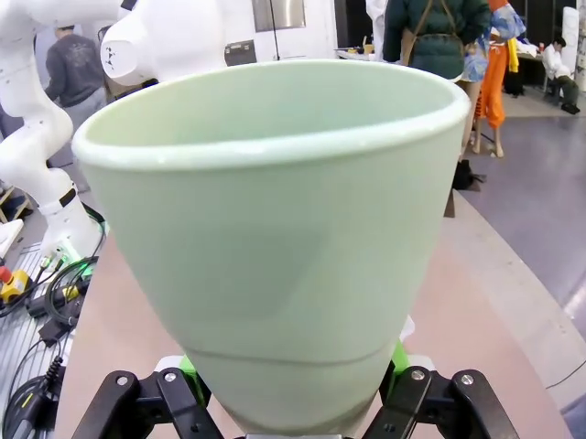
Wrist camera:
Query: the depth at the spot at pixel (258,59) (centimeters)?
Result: Roughly 356.3 centimeters.
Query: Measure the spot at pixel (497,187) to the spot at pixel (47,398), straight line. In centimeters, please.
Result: approx 263.6 centimeters
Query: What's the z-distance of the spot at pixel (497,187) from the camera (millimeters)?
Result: It's roughly 2100 millimeters from the lens.
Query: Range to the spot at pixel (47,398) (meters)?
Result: Its depth is about 0.430 meters.
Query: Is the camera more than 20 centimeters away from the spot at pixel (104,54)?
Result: Yes.
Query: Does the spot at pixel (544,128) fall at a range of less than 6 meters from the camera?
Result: Yes.
